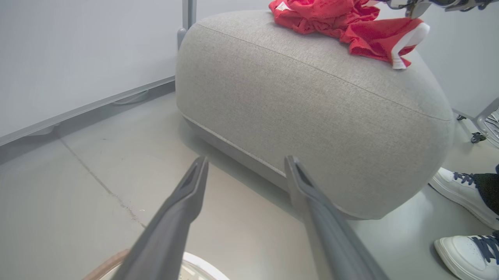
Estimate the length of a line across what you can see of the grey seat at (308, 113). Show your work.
True size ≈ 51.2 cm
Edges: (176, 77), (448, 152)
Size in pixels = √((448 - 176)² + (152 - 77)²) = 282 px
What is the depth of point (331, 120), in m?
0.290
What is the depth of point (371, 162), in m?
0.285
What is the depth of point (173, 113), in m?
0.636
